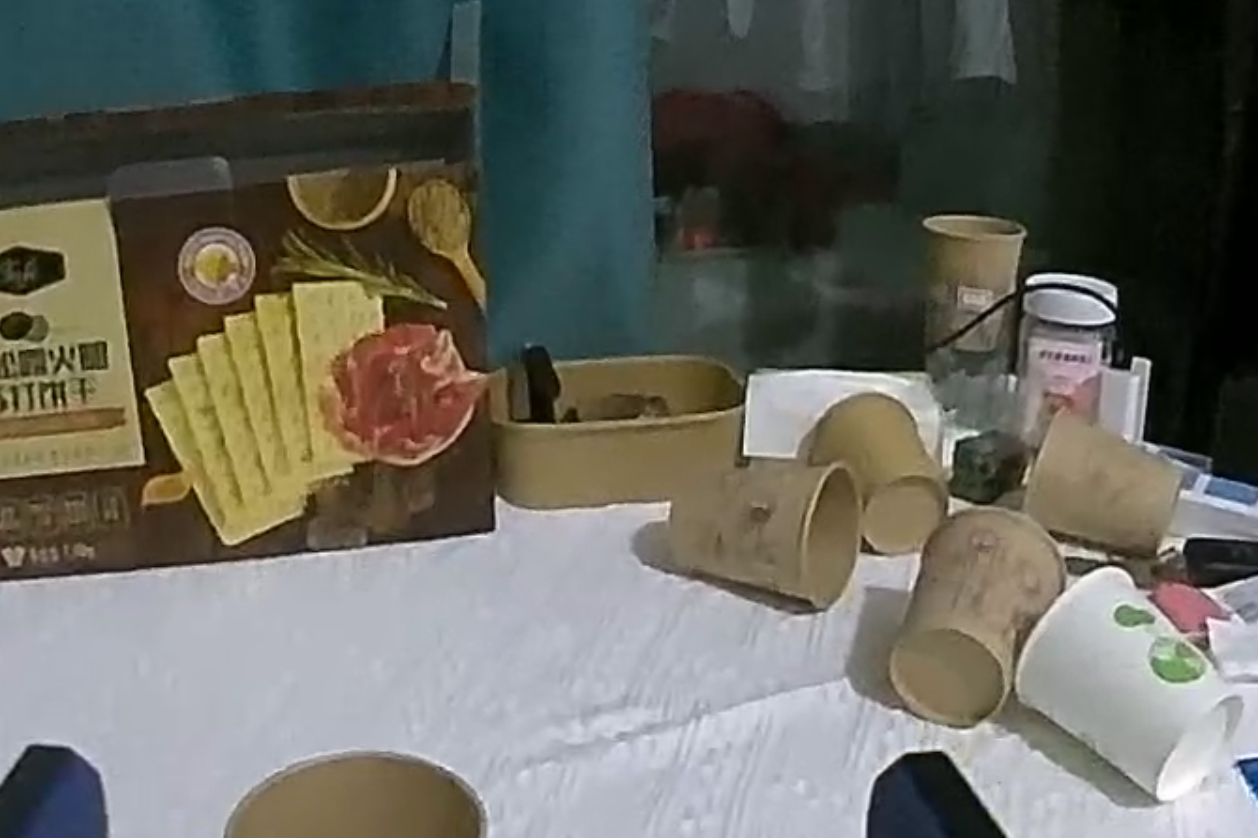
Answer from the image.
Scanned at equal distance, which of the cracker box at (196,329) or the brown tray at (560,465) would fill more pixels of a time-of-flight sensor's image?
The cracker box.
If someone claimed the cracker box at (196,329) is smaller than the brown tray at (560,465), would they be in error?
Yes.
